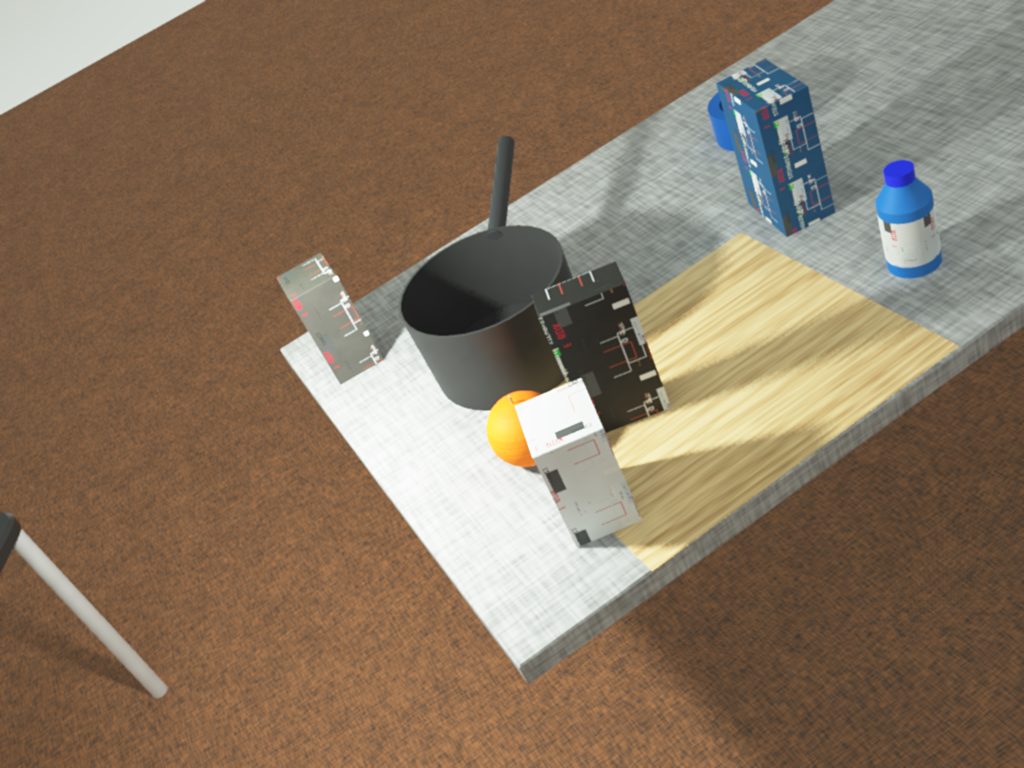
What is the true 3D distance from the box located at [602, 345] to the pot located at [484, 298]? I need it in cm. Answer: about 32 cm
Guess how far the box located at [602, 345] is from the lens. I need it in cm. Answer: about 116 cm
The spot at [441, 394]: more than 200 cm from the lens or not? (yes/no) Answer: no
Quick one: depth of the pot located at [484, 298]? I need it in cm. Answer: about 145 cm
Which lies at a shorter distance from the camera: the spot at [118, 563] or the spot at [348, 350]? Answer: the spot at [348, 350]
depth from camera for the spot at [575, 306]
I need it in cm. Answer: about 113 cm
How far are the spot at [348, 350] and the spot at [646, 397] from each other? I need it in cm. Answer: about 42 cm
